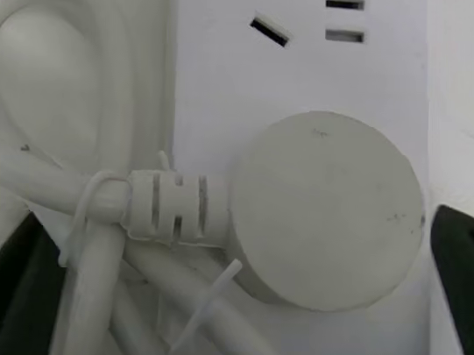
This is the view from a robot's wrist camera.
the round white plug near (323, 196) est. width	1.2 in
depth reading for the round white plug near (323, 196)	3.4 in
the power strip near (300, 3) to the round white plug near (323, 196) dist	1.6 in
